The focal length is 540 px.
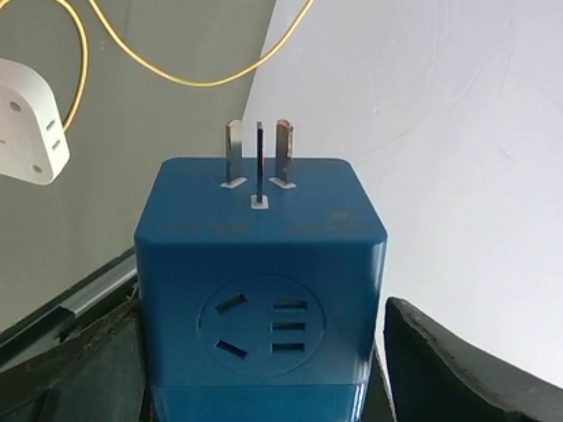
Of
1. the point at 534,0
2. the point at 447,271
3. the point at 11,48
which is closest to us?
the point at 11,48

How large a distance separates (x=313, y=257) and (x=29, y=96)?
0.592 ft

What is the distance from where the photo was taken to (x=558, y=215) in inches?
28.49

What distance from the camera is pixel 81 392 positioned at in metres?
0.092

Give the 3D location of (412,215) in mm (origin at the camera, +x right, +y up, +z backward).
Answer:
(191, -7, -791)

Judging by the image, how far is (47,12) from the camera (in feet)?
1.138

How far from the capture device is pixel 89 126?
44.0 cm

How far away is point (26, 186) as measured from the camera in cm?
39.8

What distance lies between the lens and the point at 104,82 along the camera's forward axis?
1.429 feet

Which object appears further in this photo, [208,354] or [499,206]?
[499,206]

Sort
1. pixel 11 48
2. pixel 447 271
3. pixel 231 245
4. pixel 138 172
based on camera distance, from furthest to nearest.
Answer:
pixel 447 271, pixel 138 172, pixel 11 48, pixel 231 245

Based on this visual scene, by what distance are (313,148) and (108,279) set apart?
1.201 ft

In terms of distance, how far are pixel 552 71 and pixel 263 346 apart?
0.666m

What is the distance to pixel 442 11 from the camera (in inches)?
27.09

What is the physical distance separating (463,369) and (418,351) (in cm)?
2.1

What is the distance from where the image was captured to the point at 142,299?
12.6cm

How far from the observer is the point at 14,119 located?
24.9cm

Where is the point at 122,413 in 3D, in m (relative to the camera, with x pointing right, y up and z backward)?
(-0.036, -0.046, -0.117)

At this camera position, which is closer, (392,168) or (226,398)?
(226,398)

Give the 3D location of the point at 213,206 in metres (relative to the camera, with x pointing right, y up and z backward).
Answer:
(-0.017, 0.001, -0.133)

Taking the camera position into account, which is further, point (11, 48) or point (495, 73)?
point (495, 73)

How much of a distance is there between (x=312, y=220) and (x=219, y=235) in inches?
0.90

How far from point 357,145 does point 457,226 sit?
184 millimetres
